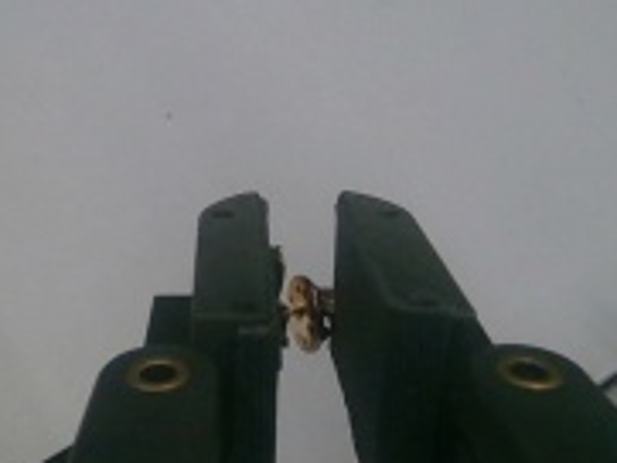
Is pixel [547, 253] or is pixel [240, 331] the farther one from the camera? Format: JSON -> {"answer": "pixel [547, 253]"}
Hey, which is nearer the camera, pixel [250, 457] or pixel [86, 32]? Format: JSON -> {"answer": "pixel [250, 457]"}
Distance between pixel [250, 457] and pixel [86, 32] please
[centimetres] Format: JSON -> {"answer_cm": 22.9}
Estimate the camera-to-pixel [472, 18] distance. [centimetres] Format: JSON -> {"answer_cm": 30.2}
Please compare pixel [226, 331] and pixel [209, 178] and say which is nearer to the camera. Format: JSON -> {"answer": "pixel [226, 331]"}
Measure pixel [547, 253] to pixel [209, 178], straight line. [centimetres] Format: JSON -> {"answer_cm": 11.0}
